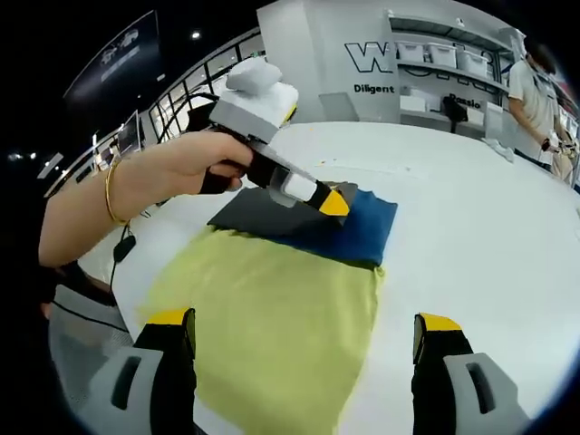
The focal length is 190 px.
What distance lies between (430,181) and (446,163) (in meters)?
0.12

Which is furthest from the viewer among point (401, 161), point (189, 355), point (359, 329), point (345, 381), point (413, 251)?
point (401, 161)

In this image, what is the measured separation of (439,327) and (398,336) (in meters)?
0.04

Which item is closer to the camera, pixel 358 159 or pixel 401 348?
pixel 401 348

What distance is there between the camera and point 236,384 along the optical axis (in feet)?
0.28

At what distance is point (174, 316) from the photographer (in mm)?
80

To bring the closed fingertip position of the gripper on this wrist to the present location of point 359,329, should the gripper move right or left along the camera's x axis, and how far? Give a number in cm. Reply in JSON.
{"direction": "right", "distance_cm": 2.9}

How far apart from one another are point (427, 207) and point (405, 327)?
0.15 m

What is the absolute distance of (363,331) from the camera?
10.7 centimetres

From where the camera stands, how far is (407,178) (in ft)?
0.78

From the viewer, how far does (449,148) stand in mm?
350

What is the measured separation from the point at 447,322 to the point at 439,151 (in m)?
0.41

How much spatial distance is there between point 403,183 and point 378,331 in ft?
0.65

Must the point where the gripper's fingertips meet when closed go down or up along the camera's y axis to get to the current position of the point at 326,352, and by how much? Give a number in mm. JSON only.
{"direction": "down", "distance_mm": 25}

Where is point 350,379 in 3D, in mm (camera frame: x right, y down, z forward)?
(31, 92, 84)

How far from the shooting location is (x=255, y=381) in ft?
0.28

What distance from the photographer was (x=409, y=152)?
1.013 ft

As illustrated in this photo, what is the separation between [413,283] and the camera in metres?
0.13

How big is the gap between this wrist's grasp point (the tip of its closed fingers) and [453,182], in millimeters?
289

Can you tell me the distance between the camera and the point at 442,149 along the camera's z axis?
0.33 metres

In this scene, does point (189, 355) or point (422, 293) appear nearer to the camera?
point (189, 355)

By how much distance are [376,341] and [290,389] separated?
0.06m

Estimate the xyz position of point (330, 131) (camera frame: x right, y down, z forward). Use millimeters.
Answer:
(74, -216, 401)

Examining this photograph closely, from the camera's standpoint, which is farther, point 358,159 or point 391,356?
point 358,159

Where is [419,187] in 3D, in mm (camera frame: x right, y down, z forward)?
(165, -52, 220)

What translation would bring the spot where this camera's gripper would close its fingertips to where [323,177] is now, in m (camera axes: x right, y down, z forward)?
(0.021, -0.119, 0.119)

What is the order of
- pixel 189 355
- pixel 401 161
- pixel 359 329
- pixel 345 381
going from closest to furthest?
pixel 189 355, pixel 345 381, pixel 359 329, pixel 401 161
